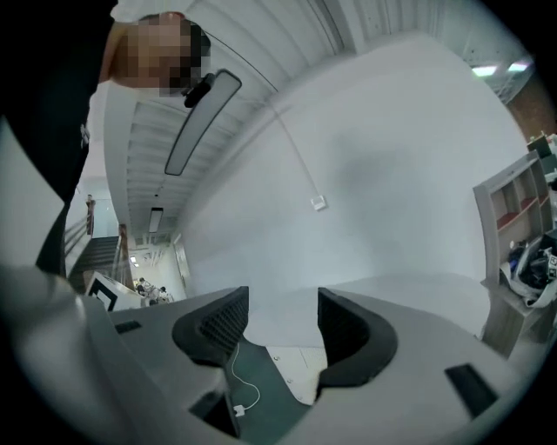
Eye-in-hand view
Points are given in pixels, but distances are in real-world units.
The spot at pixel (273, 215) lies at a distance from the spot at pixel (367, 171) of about 0.79 metres.
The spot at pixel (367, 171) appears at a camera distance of 0.71 metres.
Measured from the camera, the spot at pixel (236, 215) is 1.42 metres away.
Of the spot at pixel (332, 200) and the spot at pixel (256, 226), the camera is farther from the spot at pixel (256, 226).
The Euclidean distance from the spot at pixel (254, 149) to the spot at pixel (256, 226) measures 0.79 metres.
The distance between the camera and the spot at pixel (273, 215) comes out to 1.13 metres.
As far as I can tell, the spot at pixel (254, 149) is 1.23 metres from the camera.
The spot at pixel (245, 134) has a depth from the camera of 1.30 metres.
